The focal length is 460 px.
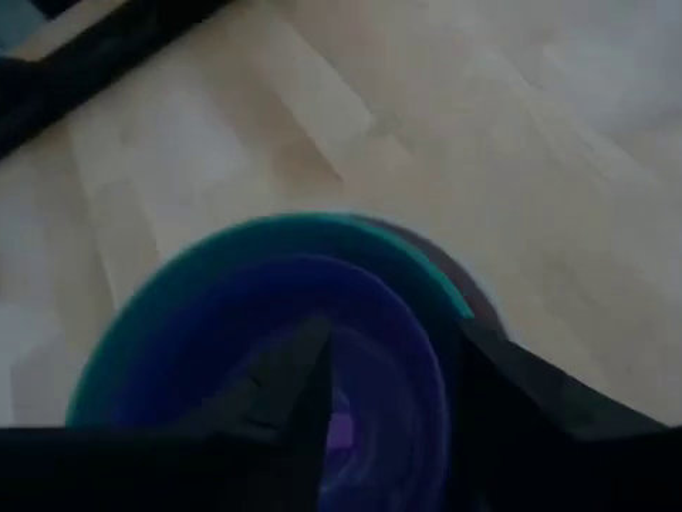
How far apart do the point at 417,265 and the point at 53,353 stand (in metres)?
0.28

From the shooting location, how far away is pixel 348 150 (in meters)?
0.31

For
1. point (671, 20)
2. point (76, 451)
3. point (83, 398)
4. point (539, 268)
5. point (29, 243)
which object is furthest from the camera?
point (29, 243)

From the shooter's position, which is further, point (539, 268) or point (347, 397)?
point (539, 268)

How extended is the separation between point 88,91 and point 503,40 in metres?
0.38

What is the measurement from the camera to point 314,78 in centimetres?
35.5

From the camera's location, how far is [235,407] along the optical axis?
2.53 inches

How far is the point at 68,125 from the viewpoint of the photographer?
1.441 feet

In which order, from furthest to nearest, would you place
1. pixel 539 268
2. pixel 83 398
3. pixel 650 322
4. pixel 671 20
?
pixel 671 20 → pixel 539 268 → pixel 650 322 → pixel 83 398

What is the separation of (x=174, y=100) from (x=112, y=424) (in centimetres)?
30.6

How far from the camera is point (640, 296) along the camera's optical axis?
216 mm

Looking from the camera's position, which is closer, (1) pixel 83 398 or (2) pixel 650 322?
(1) pixel 83 398

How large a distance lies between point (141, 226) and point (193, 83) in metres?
0.14

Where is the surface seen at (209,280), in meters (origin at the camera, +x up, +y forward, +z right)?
(-0.011, 0.196, -0.056)

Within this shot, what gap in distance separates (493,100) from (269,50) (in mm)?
201

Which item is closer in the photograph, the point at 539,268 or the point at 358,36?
the point at 539,268

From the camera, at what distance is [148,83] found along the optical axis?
426mm

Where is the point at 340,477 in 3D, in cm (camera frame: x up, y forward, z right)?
(-8.9, 18.4, 0.0)

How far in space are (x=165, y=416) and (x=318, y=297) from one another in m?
0.08

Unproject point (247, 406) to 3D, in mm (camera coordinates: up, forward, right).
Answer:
(-21, 65, -13)

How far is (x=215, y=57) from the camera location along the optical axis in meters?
0.41

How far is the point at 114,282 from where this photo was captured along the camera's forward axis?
326 mm

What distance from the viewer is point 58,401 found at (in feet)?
0.97
